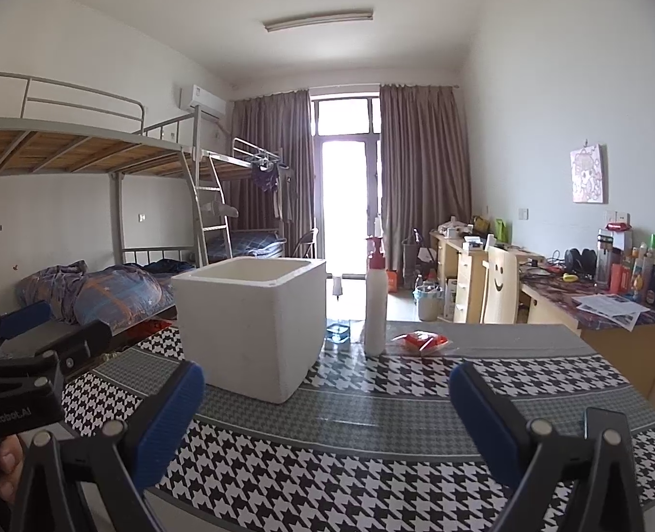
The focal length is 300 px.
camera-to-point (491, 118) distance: 2.46 m
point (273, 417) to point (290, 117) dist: 4.24 m
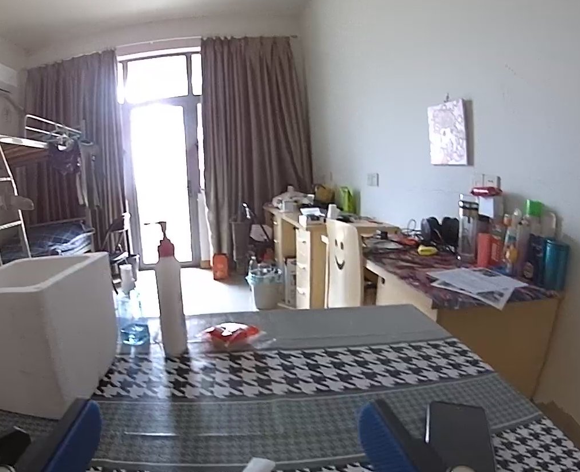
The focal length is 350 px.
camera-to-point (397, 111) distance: 1.99 m
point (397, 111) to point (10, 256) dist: 3.25 m
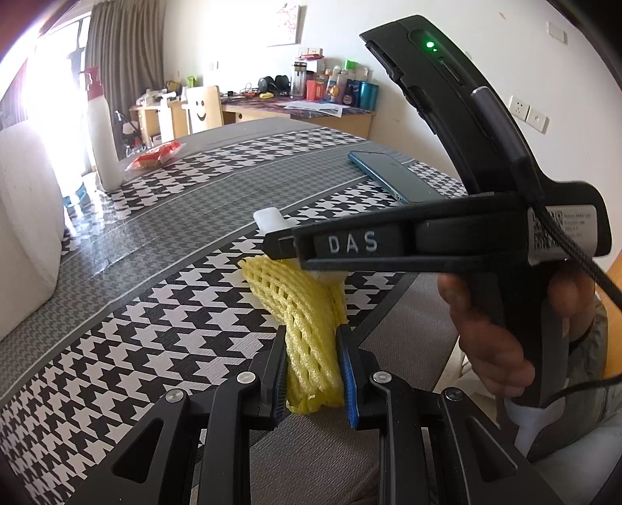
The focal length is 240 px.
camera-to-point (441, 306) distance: 0.16 m
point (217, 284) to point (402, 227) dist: 0.13 m
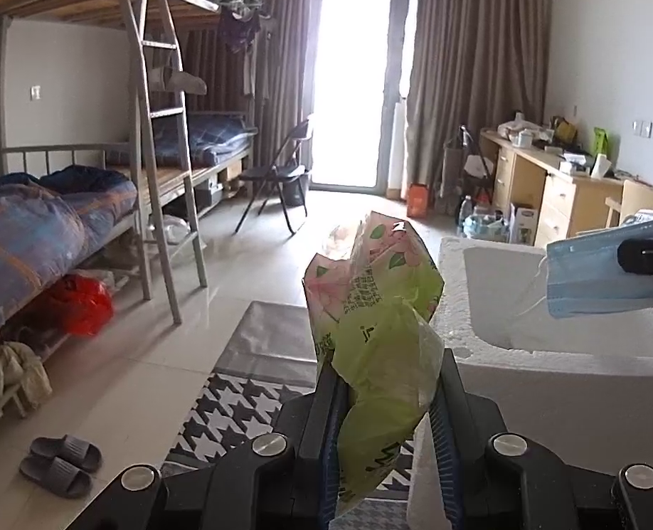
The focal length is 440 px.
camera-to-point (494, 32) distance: 3.18 m
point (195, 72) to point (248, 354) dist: 3.80 m
